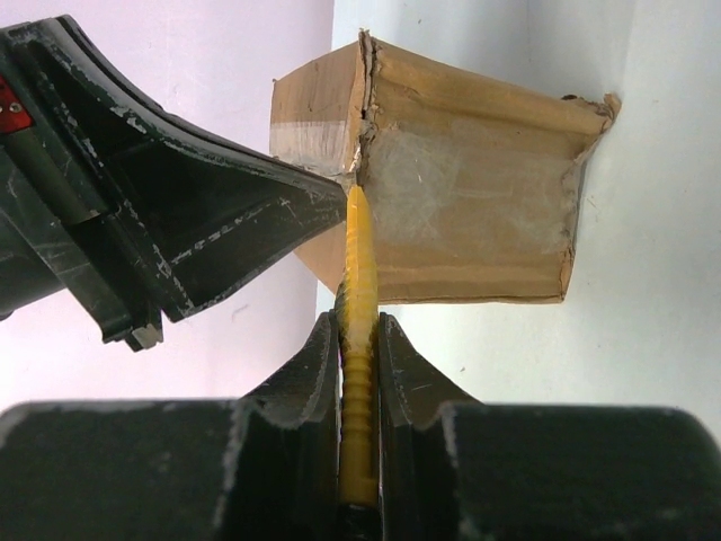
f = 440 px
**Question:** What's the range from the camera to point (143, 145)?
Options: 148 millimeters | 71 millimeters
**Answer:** 148 millimeters

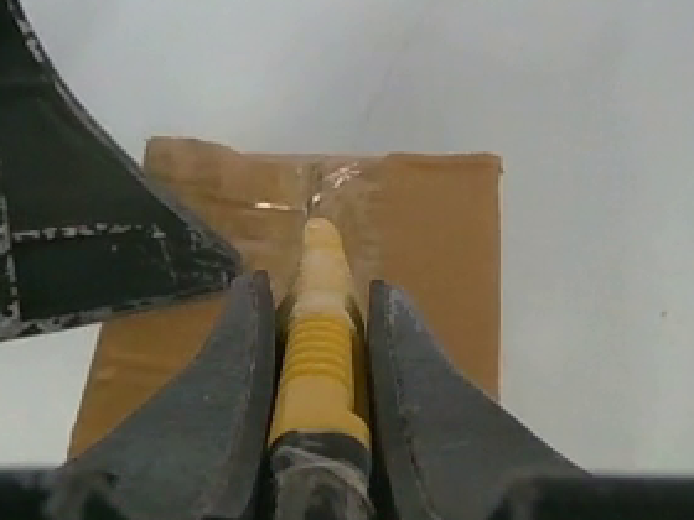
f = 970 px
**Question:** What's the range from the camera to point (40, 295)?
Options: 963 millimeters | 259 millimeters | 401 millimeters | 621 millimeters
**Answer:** 259 millimeters

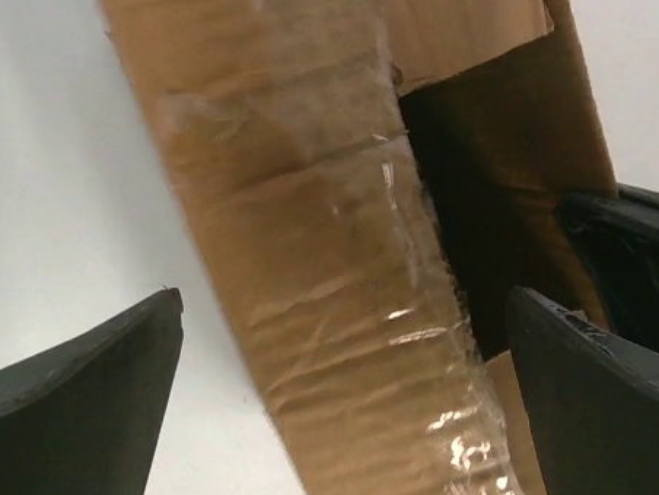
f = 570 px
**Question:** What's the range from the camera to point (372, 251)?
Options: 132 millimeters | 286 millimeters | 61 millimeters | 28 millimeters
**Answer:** 132 millimeters

